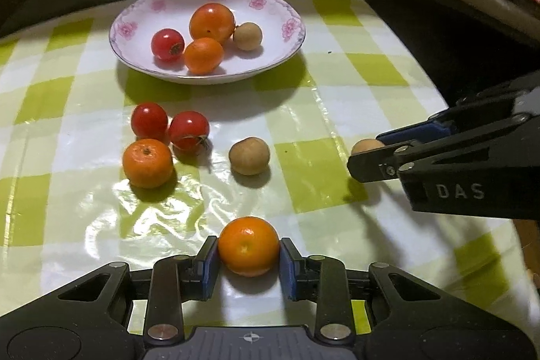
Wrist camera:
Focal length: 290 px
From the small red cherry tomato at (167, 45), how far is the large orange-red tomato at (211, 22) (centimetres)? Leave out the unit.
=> 4.4
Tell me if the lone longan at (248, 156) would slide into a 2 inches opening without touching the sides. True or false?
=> True
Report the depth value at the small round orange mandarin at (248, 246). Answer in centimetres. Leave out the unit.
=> 13.6
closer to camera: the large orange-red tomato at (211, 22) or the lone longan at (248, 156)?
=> lone longan
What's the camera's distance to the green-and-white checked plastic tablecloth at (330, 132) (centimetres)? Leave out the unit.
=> 22.8
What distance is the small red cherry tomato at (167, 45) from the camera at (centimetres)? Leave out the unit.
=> 22.6
